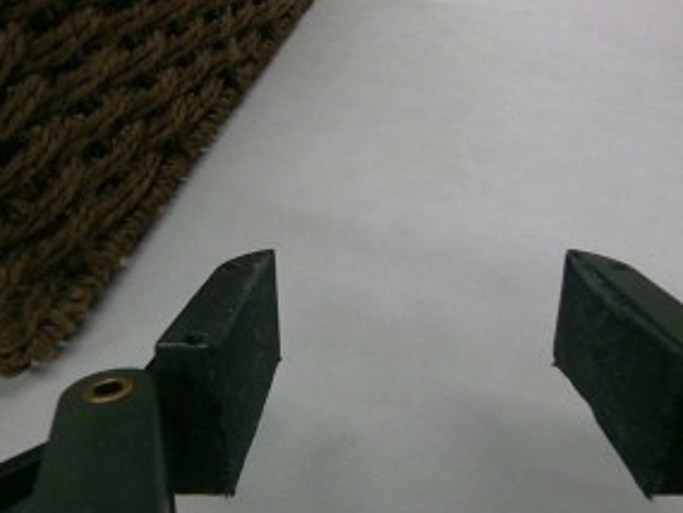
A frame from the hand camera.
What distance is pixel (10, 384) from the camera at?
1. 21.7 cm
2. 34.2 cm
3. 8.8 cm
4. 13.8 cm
4
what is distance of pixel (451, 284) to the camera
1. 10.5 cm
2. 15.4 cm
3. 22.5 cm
2
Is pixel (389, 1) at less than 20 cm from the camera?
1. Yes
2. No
2
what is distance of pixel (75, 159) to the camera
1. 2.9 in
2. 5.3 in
2
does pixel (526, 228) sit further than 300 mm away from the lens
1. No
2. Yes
1
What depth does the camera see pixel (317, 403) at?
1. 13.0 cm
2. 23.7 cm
1
